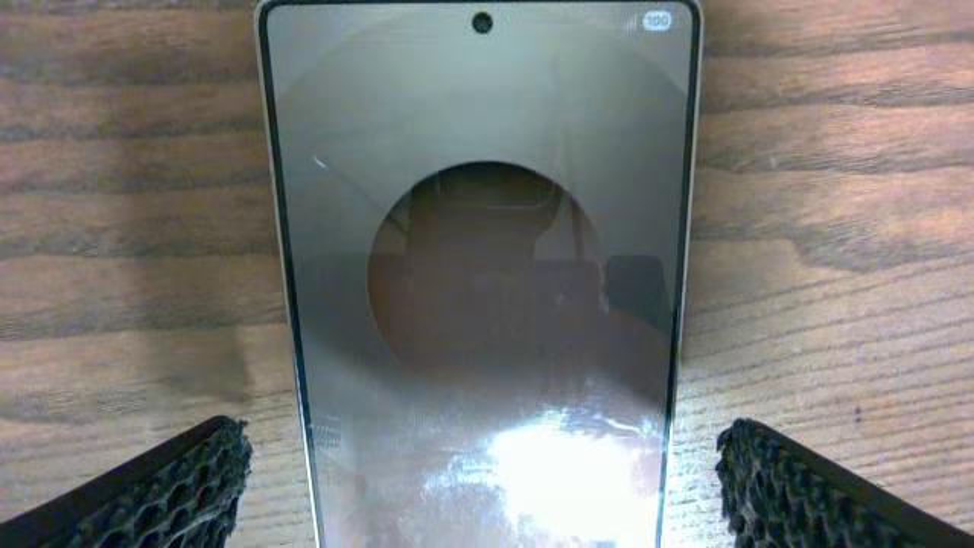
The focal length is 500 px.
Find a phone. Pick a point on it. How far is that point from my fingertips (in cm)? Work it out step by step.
Where the fingertips would meet: pixel (485, 449), depth ≈ 9.5 cm
Phone: pixel (481, 124), depth ≈ 9.2 cm
Ahead = object depth - fingertip depth = 9.2 - 9.5 = -0.3 cm
Right of the fingertips ≈ -0.1 cm
Down from the fingertips ≈ -6.2 cm
Straight-line distance = √(ahead² + right² + down²) = √((-0.3)² + (-0.1)² + (-6.2)²) = 6.2 cm
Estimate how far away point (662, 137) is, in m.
0.097
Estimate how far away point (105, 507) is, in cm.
6.3
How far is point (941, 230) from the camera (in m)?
0.109
